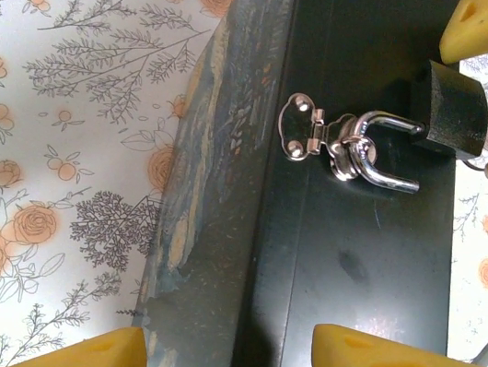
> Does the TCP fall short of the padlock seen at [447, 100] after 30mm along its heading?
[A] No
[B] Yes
B
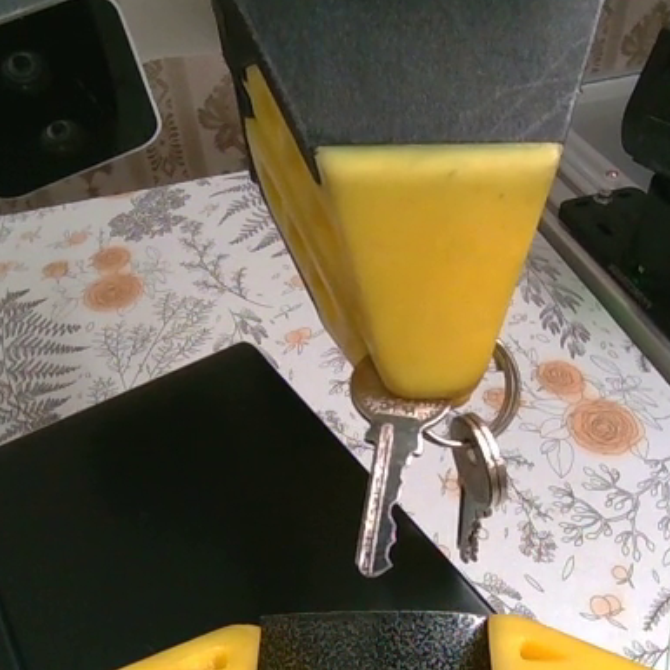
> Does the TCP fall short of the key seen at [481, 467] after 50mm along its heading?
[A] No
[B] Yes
A
